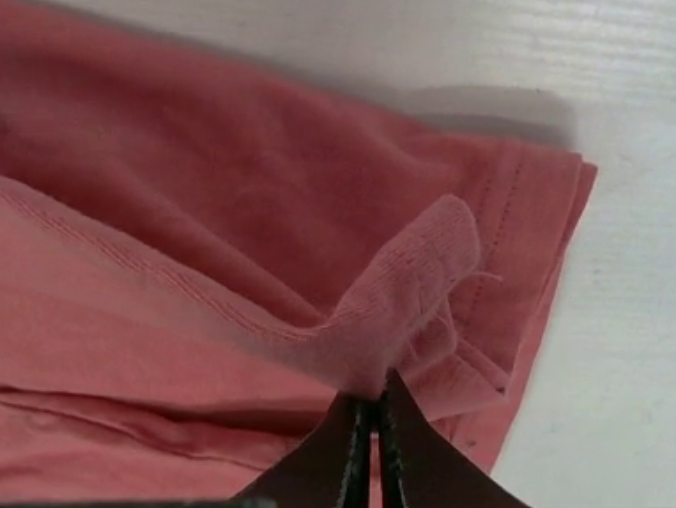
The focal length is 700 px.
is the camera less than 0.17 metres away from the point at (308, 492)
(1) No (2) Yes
2
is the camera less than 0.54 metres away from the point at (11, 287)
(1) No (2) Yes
2
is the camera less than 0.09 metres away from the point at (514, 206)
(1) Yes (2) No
2
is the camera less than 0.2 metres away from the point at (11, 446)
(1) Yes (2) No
2
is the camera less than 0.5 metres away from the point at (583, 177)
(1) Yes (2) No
1
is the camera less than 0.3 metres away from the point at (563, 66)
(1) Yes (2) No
1
